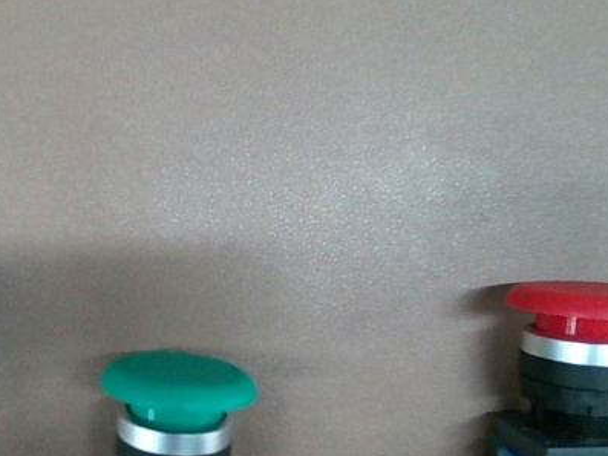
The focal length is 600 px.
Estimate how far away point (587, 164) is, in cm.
16.2
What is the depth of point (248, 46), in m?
0.154
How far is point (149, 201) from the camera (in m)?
0.158
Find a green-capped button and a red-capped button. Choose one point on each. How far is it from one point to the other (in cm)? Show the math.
Green-capped button: at (173, 390), depth ≈ 13.8 cm
Red-capped button: at (575, 309), depth ≈ 14.1 cm
Offset across the image ≈ 9.7 cm
Depth offset = 14.1 − 13.8 = 0.3 cm
Straight-line distance = √(offset across the image² + depth offset²) = √(9.7² + 0.3²) = 9.7 cm
